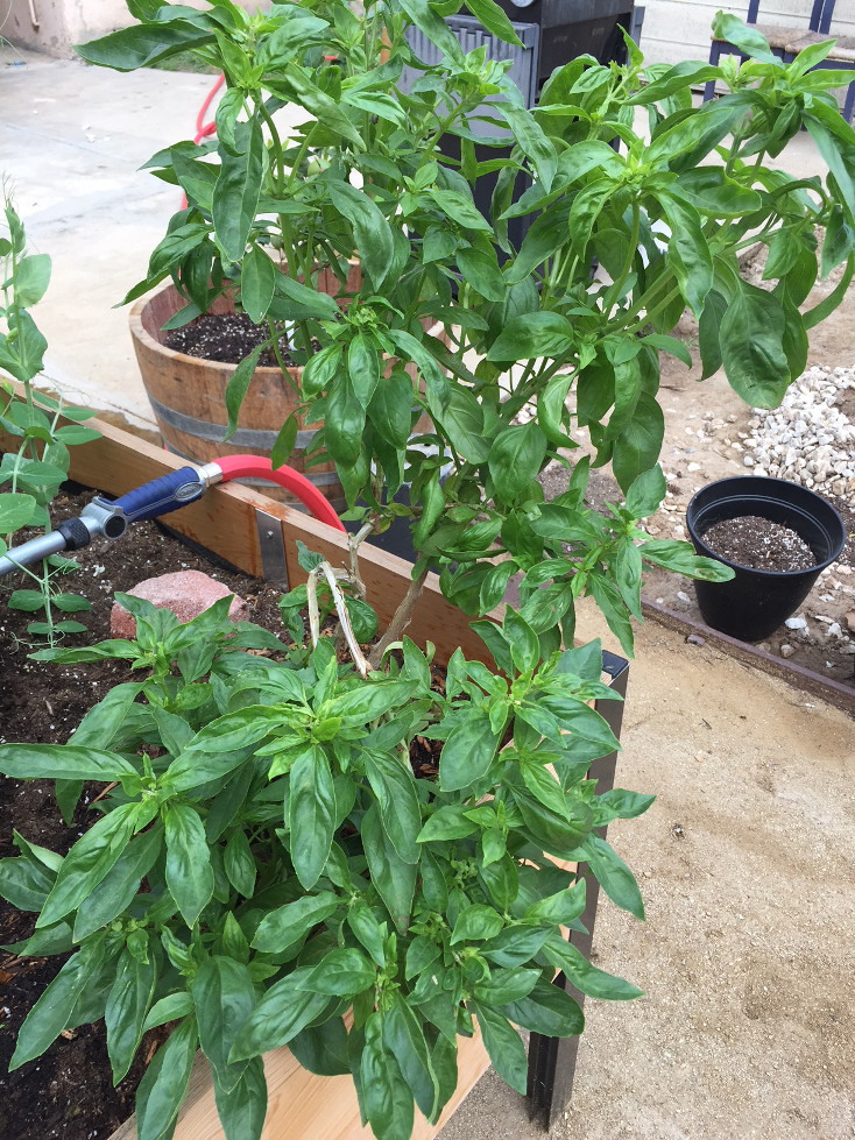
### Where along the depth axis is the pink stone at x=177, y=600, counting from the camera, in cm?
About 182.5 cm

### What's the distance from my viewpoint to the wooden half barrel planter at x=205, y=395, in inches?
About 87.0 in

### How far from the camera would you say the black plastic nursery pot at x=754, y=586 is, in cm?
About 266.8 cm

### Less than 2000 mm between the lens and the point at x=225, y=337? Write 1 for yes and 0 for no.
0

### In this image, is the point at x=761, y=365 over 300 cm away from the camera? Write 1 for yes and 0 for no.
0

